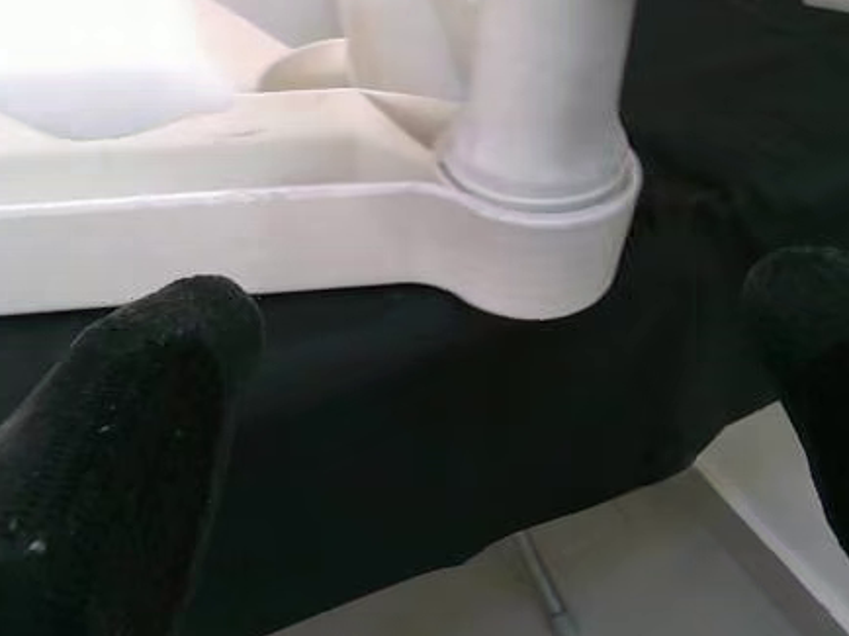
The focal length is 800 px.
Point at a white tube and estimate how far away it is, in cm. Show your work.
Position in the image: (535, 141)
Endpoints: (476, 47), (623, 71)
Size in the image = √((623 - 476)² + (71 - 47)²) = 149 px
Actual size ≈ 4.1 cm
Distance = focal length × actual size / size in the image = 800 × 4.1 / 149 = 22.0 cm
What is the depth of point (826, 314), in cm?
8.5
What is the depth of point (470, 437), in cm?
27.8
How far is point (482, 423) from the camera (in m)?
0.276
